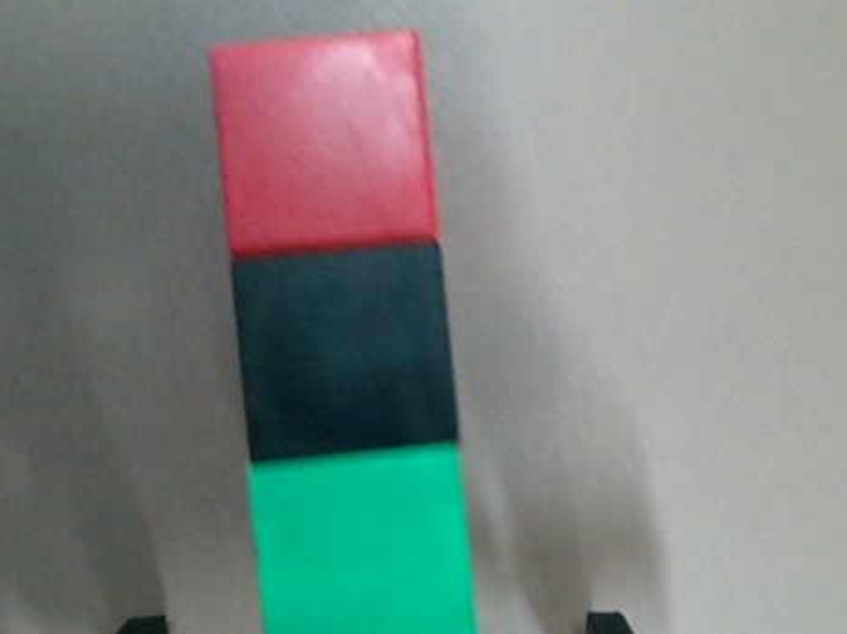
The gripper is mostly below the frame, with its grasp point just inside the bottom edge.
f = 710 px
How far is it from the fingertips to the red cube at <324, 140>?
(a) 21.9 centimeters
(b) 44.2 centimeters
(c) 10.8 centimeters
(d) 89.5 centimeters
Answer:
c
